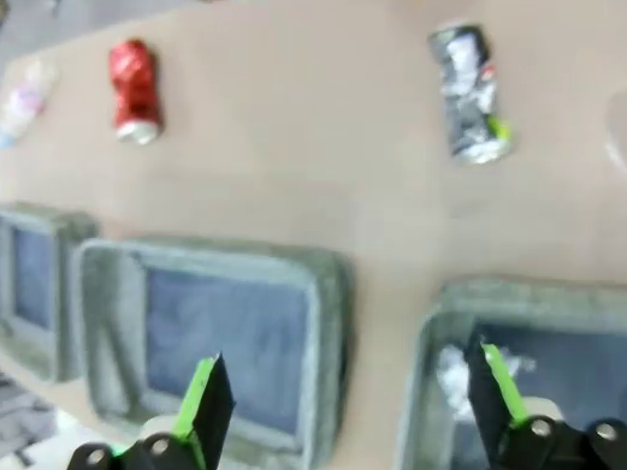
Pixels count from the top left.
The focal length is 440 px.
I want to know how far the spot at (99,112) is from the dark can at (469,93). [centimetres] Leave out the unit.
47.9

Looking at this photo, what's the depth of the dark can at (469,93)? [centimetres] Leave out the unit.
32.5

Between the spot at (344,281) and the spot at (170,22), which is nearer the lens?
spot at (344,281)

